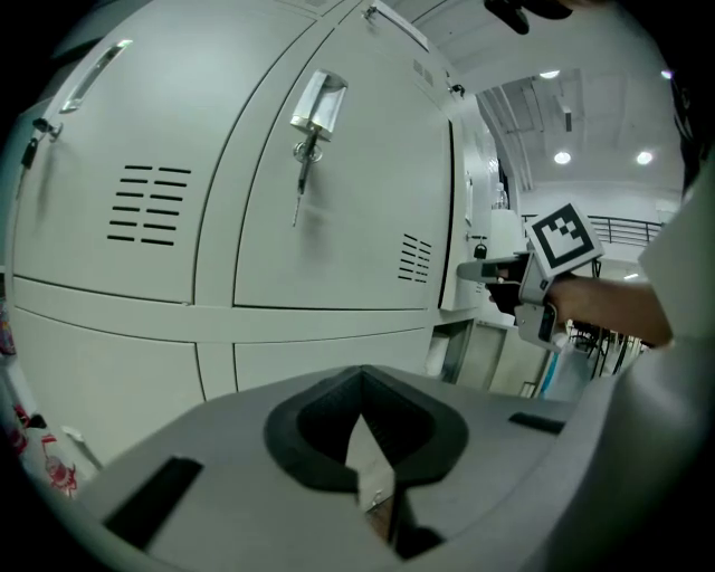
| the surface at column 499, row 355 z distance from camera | 372 mm. |
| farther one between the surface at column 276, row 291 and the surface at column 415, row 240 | The surface at column 415, row 240. |
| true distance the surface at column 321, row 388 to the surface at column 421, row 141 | 334 mm. |
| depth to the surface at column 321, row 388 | 78 mm. |
